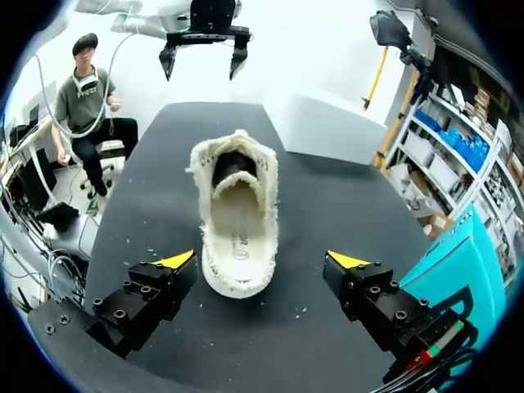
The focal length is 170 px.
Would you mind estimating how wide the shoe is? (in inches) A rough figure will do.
3
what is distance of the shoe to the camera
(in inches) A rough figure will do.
8
